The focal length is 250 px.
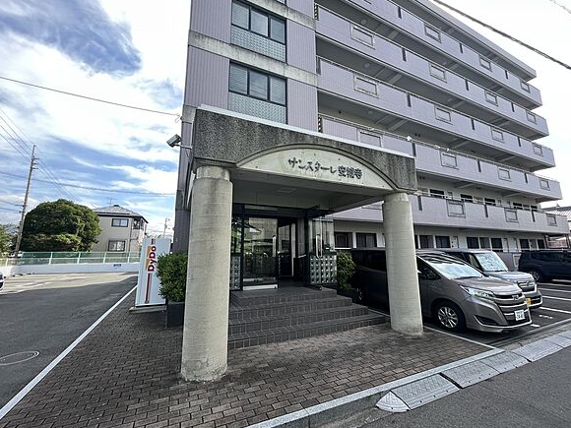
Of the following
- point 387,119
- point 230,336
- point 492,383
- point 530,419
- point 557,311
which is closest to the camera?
point 530,419

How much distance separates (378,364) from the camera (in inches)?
162

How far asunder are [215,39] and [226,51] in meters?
0.56

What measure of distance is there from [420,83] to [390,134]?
5404 mm

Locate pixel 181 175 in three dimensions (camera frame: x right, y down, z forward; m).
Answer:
(-3.50, -1.29, 8.52)

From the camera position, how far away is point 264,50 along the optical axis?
1034cm

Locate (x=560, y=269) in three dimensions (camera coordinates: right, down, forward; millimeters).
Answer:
(13671, 2738, 12528)

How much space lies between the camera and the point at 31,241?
932 inches

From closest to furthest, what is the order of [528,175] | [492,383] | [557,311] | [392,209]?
1. [492,383]
2. [392,209]
3. [557,311]
4. [528,175]

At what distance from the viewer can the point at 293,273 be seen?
30.6ft

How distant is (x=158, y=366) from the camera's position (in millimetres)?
4112

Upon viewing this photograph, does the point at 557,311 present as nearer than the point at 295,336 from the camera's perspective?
No

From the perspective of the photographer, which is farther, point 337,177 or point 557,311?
point 557,311

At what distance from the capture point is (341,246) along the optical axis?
1305cm

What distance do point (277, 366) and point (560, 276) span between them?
53.4 ft

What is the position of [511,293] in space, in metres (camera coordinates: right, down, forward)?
(4.88, 1.72, 5.46)

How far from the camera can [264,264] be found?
25.6ft

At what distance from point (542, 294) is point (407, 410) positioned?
1147cm

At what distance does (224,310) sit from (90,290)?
12.9 metres

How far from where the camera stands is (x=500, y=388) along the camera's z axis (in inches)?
139

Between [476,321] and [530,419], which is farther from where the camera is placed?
[476,321]

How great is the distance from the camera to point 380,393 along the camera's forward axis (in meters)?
3.29

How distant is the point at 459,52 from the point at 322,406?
23.2m
